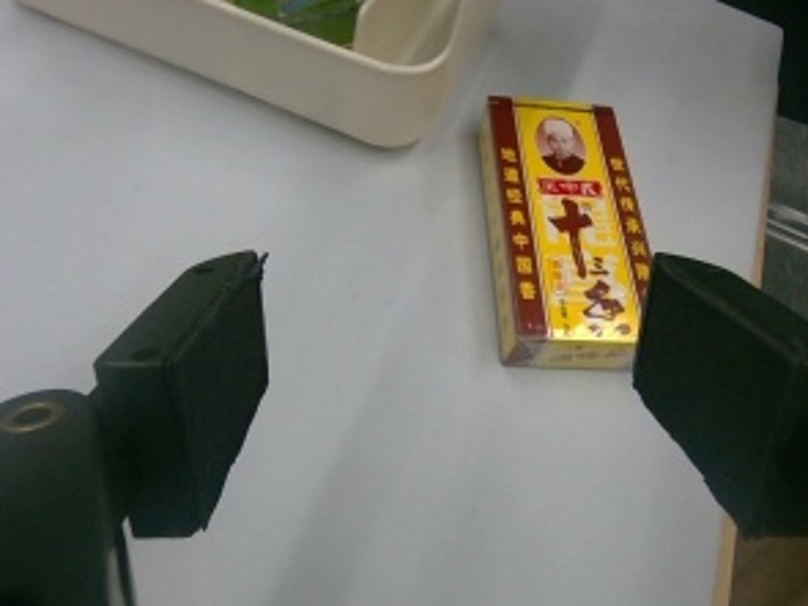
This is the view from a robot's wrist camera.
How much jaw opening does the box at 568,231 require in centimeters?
about 6.1 cm
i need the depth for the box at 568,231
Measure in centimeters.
about 23.2 cm
